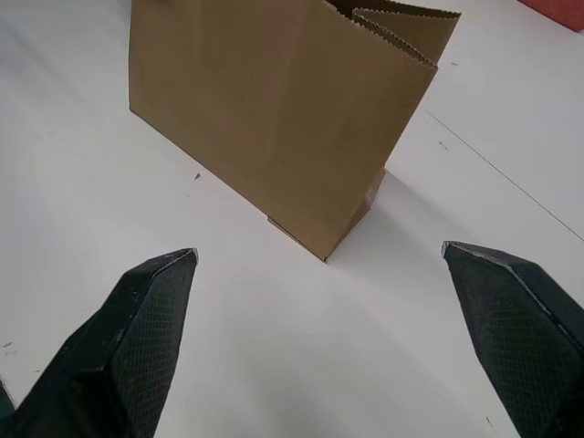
> Compute the norm of the vector from pixel (126,414) to pixel (497,271). [cm] Leave out the unit.
7.8
> Roughly how far is pixel (539,306) from pixel (213,125) in the actual scene? [cm] Leave out the unit.
21.6
> Tell me if pixel (142,386) is farther away than pixel (56,137). Answer yes or no.
No.
> What's the depth of pixel (497,271) in this frame? [cm] Leave out the unit.
7.6
> Please determine how far apart pixel (56,137) and pixel (142,386) are. [cm] Leave out the unit.
26.6
> depth of pixel (539,306)
[cm] Leave out the unit.
6.5
> ok so pixel (126,414) and pixel (524,208), which one is further away from the camera in this shot
pixel (524,208)
> How much distance separates the camera from pixel (213,125)? [cm] Leave out the unit.
24.2
